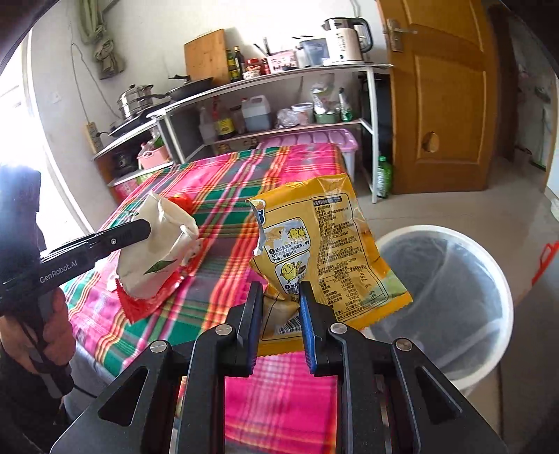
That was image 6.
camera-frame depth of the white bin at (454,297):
26.1 centimetres
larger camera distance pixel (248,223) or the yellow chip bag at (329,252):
pixel (248,223)
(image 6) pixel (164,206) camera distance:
17.2 centimetres
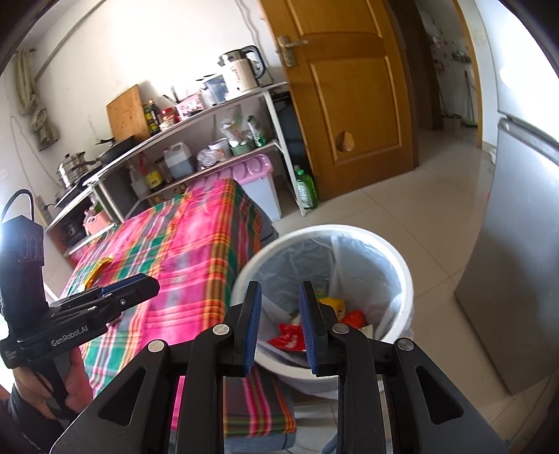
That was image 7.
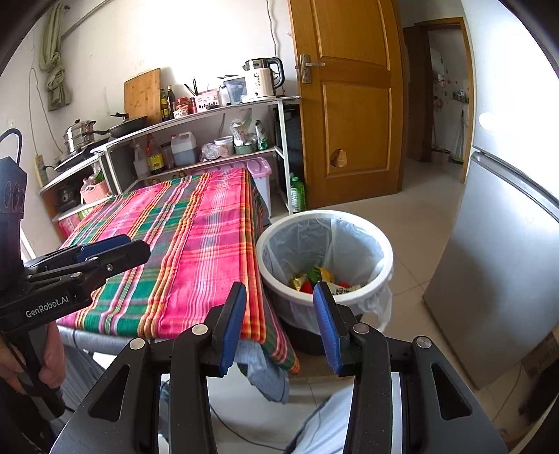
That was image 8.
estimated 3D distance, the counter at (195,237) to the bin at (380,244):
32.9 centimetres
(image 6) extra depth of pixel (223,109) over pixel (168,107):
28.0 centimetres
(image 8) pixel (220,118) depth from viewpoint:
129.7 centimetres
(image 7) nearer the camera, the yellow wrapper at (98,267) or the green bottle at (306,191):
the yellow wrapper
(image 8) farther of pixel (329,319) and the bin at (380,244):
the bin at (380,244)
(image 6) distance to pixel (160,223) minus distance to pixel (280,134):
-103.3 centimetres
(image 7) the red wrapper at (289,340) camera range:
30.5 centimetres
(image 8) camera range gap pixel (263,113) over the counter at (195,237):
96.1 centimetres
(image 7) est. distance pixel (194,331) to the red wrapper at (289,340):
15.7 centimetres
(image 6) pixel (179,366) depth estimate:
6.3 centimetres
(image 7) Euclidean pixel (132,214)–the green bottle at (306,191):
106.8 centimetres
